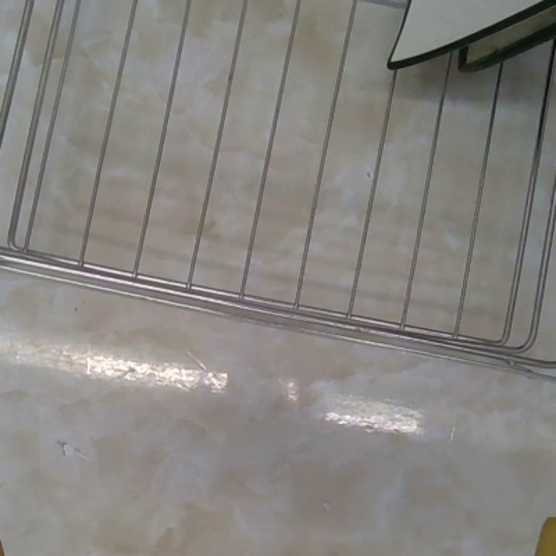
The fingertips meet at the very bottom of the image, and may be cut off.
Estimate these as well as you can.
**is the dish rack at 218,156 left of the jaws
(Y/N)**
Y

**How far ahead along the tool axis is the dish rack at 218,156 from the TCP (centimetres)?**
27.3 centimetres

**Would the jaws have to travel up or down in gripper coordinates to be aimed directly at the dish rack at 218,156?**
up

